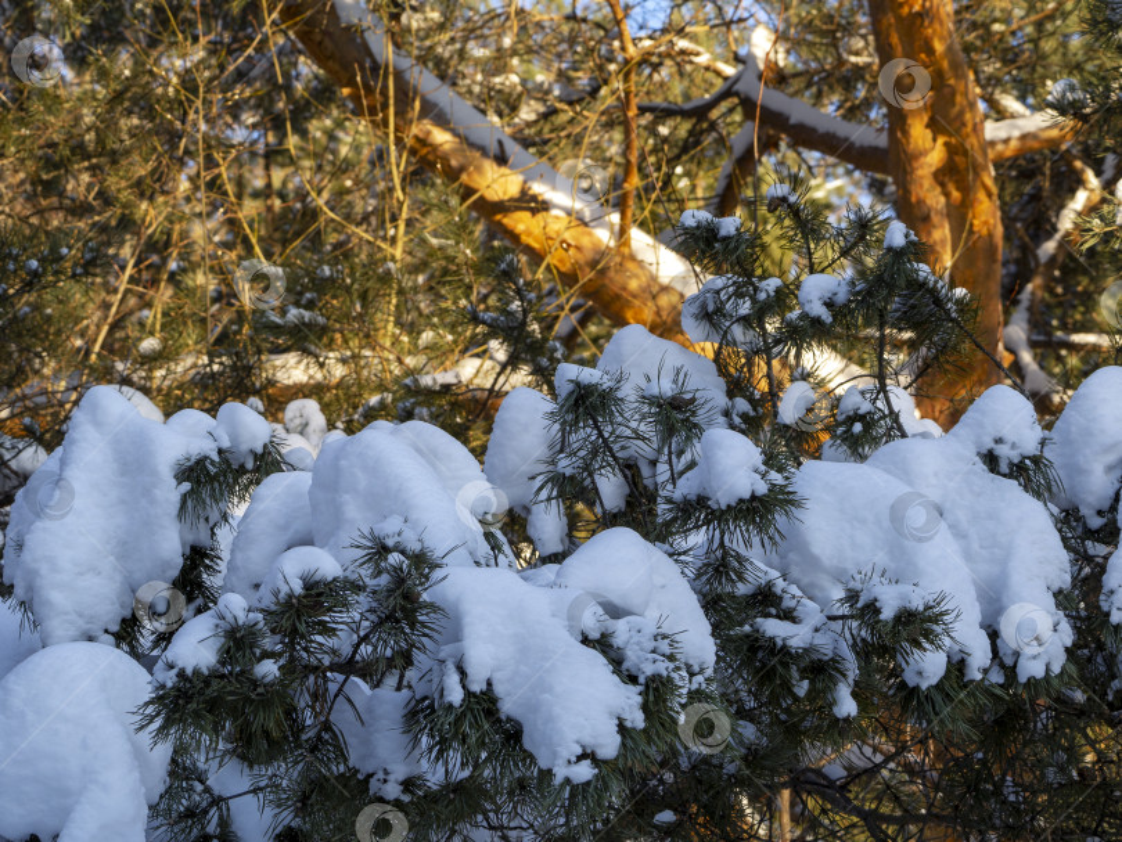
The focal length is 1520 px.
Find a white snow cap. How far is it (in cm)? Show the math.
Position in the image: (531, 669)
Edge pixels: (445, 572), (614, 755)
Apparent size = √((614 - 445)² + (755 - 572)²) = 249 px
Physical size ≈ 24.9 cm
Distance = focal length × physical size / apparent size = 1520 × 24.9 / 249 = 152.0 cm
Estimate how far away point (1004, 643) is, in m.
1.689
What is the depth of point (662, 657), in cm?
153.1
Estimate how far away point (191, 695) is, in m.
1.511
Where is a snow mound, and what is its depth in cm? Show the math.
Position in the image: (932, 549)
Edge pixels: (794, 482), (1068, 626)
Apparent size = √((1068 - 794)² + (626 - 482)²) = 310 px
Physical size ≈ 35.5 cm
Distance = focal length × physical size / apparent size = 1520 × 35.5 / 310 = 174.1 cm
